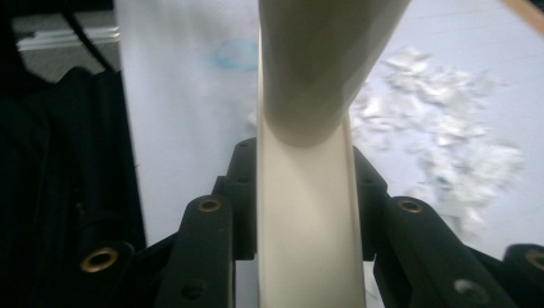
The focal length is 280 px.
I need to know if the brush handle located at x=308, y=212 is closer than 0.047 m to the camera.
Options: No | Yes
No
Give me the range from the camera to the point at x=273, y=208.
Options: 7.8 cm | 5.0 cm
7.8 cm
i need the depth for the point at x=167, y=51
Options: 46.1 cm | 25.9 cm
25.9 cm
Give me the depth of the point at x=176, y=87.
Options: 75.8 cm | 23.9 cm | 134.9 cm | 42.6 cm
23.9 cm
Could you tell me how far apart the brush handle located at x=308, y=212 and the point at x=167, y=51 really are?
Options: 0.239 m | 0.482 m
0.239 m
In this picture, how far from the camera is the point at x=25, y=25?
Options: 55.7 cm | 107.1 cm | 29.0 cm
107.1 cm
